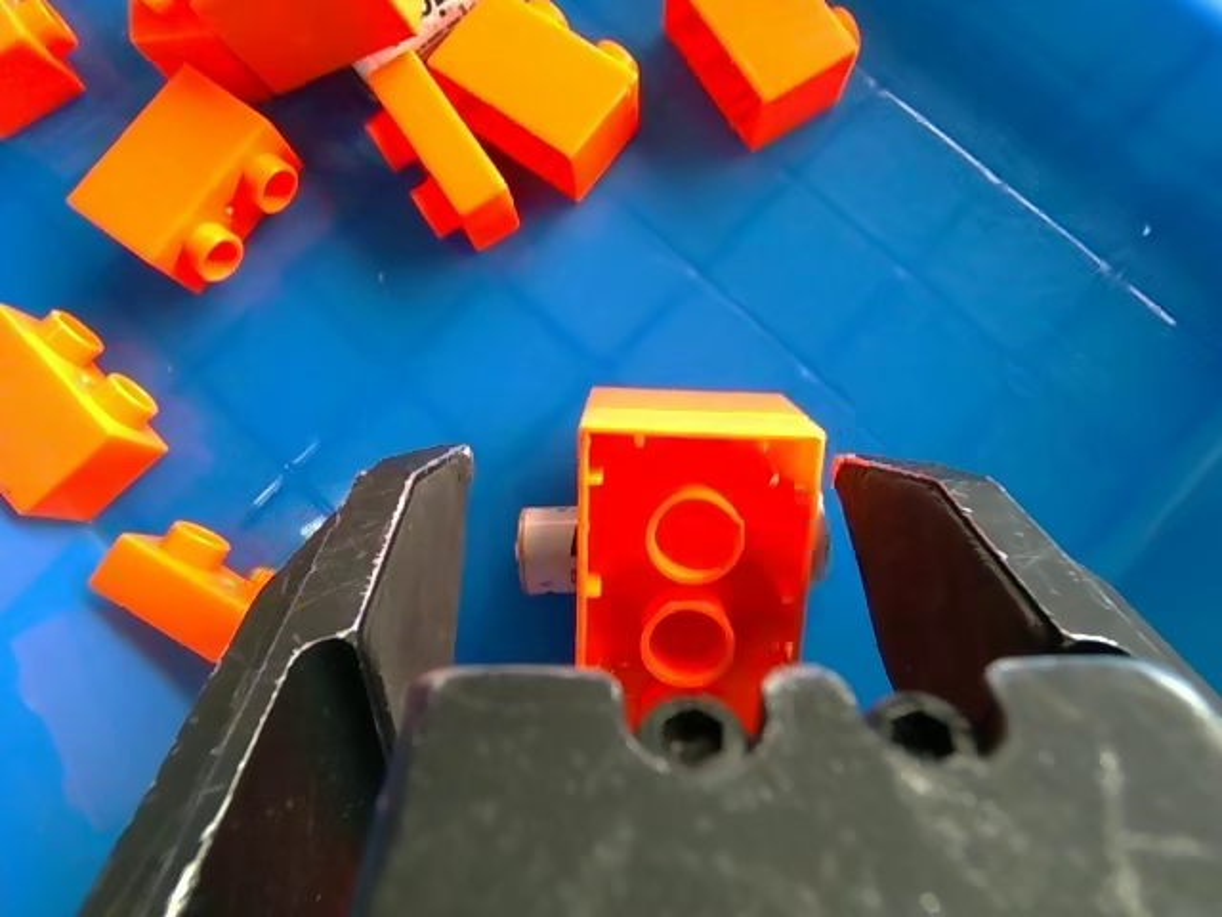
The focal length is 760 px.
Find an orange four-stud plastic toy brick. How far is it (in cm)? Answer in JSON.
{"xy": [697, 482], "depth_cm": 9.5}
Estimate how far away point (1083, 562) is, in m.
0.115
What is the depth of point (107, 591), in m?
0.110
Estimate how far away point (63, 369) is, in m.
0.115
